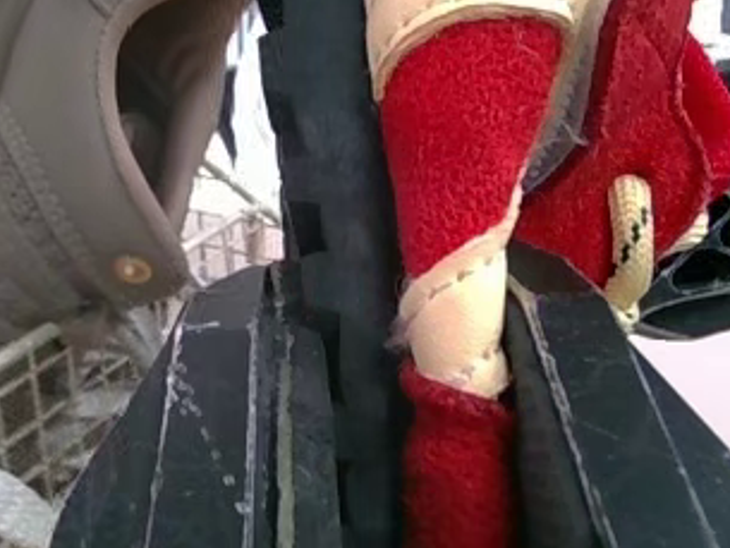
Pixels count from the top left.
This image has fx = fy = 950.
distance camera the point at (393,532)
7.7 centimeters
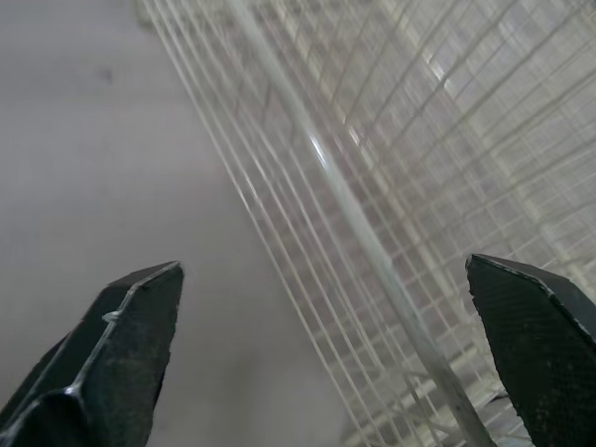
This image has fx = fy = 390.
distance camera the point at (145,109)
18.7 centimeters
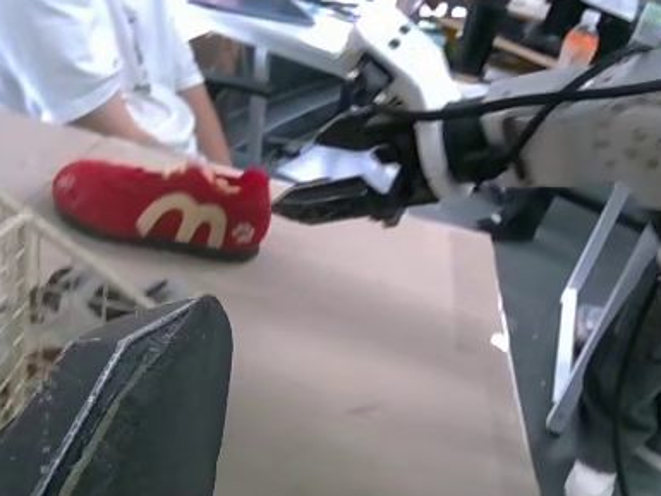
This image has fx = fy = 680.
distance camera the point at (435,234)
65.5 centimeters
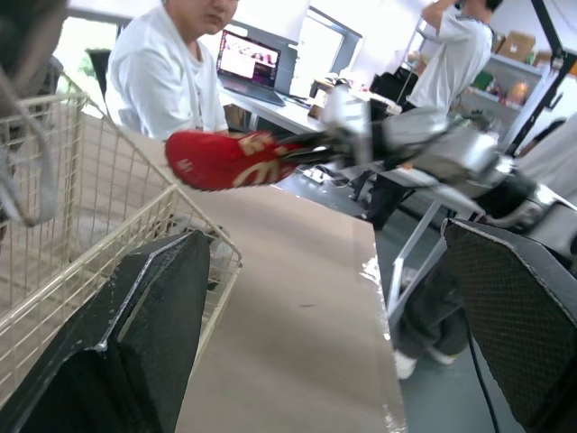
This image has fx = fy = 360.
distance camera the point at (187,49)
95.2 centimeters
